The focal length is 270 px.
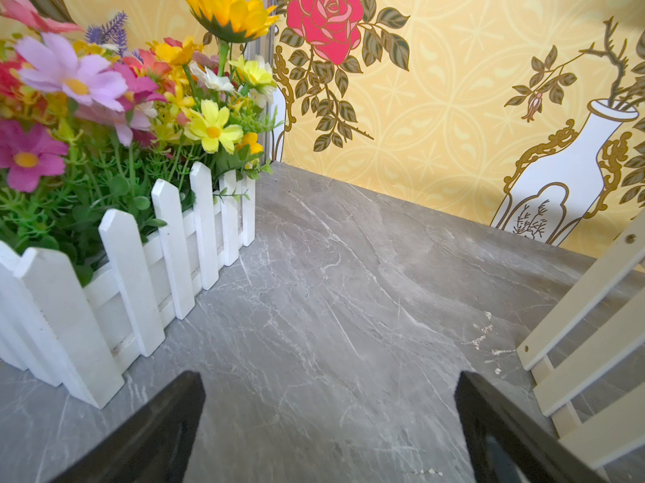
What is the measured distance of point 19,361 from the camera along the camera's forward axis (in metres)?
0.183

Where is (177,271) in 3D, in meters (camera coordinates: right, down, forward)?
(-0.113, 0.022, 0.212)

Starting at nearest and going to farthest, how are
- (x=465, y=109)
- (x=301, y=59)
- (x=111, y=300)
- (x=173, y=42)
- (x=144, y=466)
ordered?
(x=144, y=466) < (x=111, y=300) < (x=173, y=42) < (x=465, y=109) < (x=301, y=59)

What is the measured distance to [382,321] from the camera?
0.899 ft

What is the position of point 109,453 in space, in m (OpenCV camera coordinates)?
(-0.050, 0.047, 0.065)

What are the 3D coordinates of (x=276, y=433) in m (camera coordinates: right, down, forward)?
(-0.031, 0.122, 0.187)

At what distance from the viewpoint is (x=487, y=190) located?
1.582 feet

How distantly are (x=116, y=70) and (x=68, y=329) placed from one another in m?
0.125

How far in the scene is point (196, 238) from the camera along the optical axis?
9.10 inches

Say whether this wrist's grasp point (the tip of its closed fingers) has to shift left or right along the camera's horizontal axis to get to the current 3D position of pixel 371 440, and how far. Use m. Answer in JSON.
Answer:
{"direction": "right", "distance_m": 0.034}

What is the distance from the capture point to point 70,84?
108 millimetres

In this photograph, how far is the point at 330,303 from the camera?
28.1 centimetres

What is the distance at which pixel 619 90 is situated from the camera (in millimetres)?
368

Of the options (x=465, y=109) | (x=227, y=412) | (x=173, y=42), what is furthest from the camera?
(x=465, y=109)

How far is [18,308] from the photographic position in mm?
131

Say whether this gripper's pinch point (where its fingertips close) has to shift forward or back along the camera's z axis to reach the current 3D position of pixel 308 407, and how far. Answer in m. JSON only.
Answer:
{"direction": "forward", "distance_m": 0.106}

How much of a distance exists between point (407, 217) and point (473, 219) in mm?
162

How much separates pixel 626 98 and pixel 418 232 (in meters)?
0.334

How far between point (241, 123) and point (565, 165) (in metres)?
0.516

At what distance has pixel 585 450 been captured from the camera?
19.1cm

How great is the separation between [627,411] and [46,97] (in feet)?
1.154

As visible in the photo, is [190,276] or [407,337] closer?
[190,276]

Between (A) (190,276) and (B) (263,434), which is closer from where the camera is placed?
(B) (263,434)

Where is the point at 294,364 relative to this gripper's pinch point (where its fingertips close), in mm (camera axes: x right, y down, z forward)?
(-24, 47, 129)

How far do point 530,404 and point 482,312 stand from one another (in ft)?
0.307

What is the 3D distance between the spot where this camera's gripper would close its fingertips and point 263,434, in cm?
12.2
